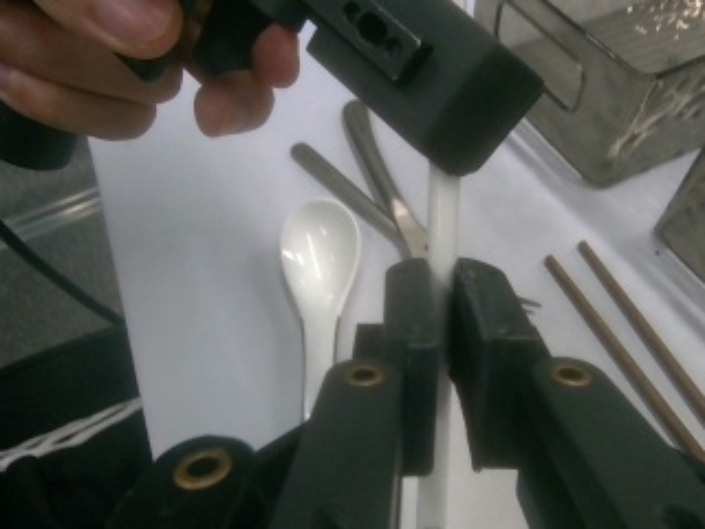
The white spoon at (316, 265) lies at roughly 25 cm from the camera.
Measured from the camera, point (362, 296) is 25 cm away.
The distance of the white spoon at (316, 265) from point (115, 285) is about 107 cm.
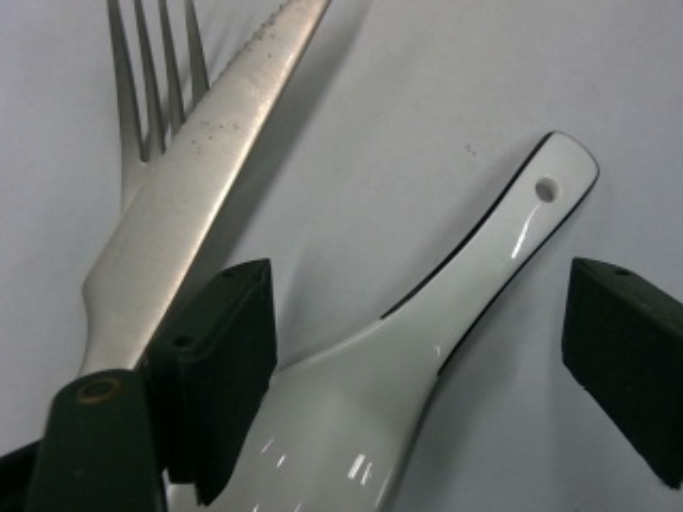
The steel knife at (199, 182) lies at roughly 11 cm from the camera.
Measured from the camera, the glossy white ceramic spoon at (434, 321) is 11 cm away.
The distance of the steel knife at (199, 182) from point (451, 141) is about 6 cm.
